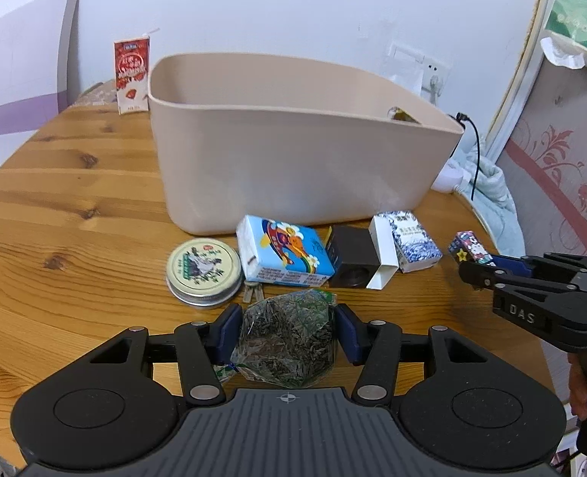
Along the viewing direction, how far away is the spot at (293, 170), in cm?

19.1 cm

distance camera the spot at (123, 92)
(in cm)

35.4 cm

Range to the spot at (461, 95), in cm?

61.0 cm

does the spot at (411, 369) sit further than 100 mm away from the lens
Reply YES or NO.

YES

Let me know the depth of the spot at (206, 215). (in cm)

20.5 cm

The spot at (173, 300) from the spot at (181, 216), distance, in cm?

6.4 cm

